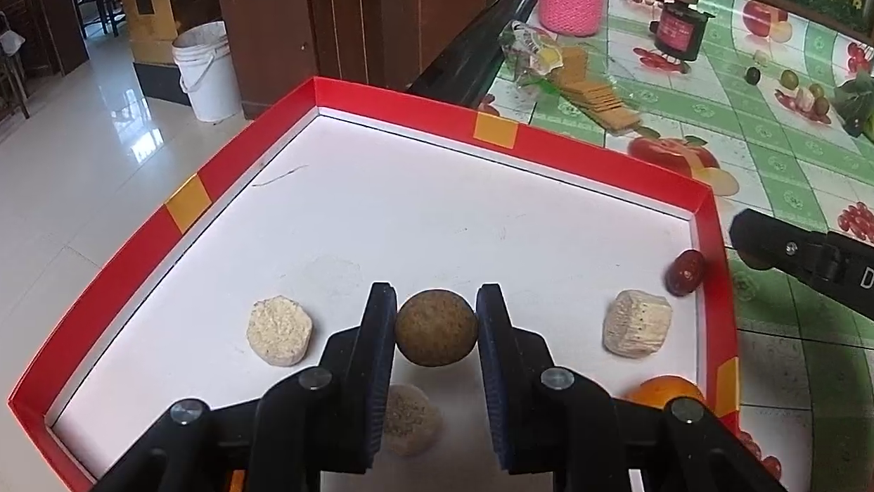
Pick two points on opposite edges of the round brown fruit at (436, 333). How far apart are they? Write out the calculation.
Real span ≈ 2.1 cm
Opposite edges: (436, 289), (436, 367)
Span in the image = 367 - 289 = 78 px
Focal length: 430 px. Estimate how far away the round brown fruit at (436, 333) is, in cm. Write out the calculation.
Distance from the camera = focal length * real span / span in the image = 430 * 2.1 / 78 = 11.6 cm
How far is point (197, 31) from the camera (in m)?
1.602
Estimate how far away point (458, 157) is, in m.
0.261
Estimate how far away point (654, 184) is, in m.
0.230
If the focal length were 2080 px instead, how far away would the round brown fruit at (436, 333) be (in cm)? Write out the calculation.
Distance from the camera = focal length * real span / span in the image = 2080 * 2.1 / 78 = 56.0 cm
